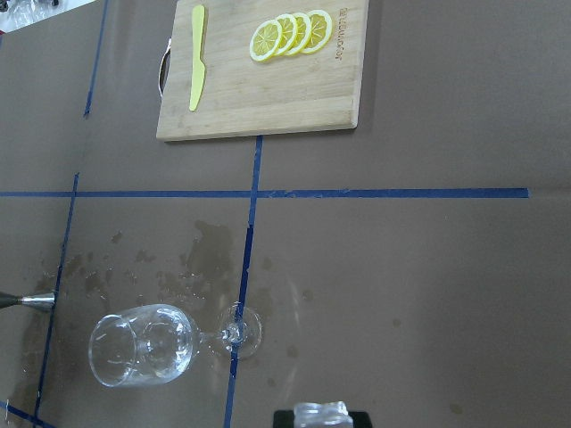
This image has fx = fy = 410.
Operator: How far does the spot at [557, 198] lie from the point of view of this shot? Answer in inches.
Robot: 15.4 in.
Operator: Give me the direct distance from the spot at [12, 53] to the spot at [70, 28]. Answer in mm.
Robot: 224 mm.
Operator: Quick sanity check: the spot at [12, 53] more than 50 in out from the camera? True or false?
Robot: False.
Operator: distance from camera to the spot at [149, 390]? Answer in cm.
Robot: 59.4 cm.
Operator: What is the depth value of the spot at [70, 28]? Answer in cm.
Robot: 86.0 cm.
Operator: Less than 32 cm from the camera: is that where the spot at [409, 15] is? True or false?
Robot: False.
